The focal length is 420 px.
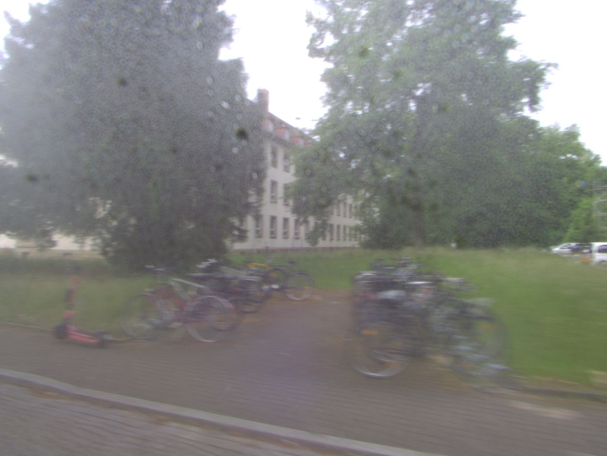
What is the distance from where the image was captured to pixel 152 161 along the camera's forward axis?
11.1 m

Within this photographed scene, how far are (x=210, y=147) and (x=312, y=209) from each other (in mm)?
14395

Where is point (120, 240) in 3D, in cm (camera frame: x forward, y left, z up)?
(1499, 667, -42)

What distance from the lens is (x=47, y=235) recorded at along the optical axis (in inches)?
539

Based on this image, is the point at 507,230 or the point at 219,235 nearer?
the point at 219,235

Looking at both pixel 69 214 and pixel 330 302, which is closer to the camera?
pixel 330 302

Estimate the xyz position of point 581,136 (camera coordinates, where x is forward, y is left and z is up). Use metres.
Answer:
(45.66, -29.57, 9.28)

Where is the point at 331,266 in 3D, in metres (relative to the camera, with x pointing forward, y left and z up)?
(19.15, -1.30, -1.69)

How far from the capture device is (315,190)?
1173 inches

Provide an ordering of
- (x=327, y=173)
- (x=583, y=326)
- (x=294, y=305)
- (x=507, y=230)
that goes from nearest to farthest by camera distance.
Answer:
(x=583, y=326)
(x=294, y=305)
(x=327, y=173)
(x=507, y=230)

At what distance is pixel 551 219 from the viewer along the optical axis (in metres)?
33.6

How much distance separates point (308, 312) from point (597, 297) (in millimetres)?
5114

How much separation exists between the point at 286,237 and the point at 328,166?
17.4m

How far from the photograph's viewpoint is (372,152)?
28.9 m

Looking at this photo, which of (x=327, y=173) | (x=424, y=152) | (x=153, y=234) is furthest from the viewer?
(x=424, y=152)

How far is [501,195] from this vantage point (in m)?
36.5

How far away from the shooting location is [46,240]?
1259 cm

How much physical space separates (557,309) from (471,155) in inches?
801

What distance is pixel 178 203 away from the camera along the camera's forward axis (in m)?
11.9

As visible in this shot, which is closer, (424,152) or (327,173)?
(327,173)

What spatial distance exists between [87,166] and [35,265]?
790 centimetres

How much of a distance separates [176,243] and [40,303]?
427cm

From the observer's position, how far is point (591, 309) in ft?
18.2
